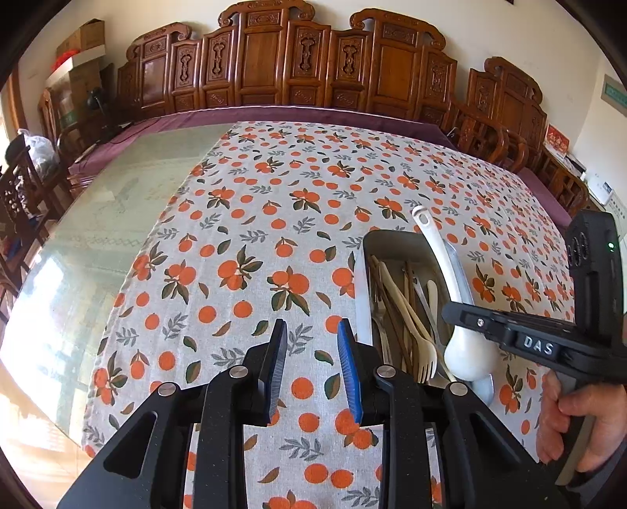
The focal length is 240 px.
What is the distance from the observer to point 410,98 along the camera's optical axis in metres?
0.974

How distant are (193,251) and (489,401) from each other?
40.3cm

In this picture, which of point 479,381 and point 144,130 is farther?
point 144,130

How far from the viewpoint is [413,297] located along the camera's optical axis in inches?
10.55

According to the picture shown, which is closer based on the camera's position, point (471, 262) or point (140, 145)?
point (471, 262)

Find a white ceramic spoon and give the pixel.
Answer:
(439, 255)

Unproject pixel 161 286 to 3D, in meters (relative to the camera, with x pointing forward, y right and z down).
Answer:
(0.260, -0.191, 0.025)

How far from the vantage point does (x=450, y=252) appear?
25.7 centimetres

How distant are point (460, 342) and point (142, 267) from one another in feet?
1.274

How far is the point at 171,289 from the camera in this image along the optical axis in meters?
0.259

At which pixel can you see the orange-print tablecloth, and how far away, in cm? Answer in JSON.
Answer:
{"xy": [255, 235], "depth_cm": 31.9}

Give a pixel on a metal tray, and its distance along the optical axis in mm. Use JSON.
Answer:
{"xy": [361, 290], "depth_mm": 222}

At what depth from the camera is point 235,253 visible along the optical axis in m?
0.298

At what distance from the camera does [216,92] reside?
100.2 centimetres

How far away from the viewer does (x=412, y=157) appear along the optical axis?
20.07 inches

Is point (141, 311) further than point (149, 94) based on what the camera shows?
No

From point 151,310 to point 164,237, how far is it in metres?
0.123

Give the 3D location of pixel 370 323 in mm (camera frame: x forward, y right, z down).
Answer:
(194, 48, 48)

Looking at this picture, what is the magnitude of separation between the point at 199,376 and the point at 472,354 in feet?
0.855

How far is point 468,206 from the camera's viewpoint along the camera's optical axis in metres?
0.414
